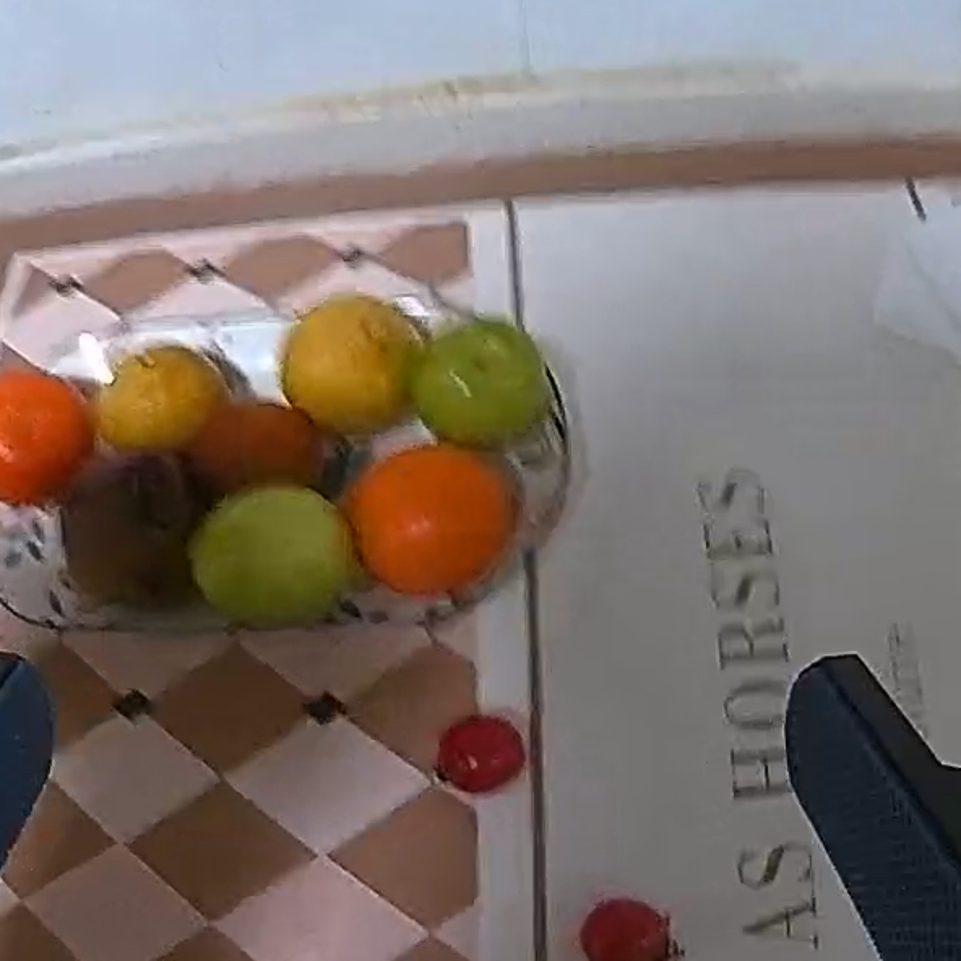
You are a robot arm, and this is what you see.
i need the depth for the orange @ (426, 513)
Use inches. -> 14.6 in
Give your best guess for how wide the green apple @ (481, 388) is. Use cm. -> 5.3 cm
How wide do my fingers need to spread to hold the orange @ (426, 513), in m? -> 0.062 m
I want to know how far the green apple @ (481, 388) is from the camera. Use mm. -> 390 mm
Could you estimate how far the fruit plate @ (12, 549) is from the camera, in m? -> 0.435 m
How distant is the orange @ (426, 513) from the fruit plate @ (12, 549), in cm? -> 20.3 cm
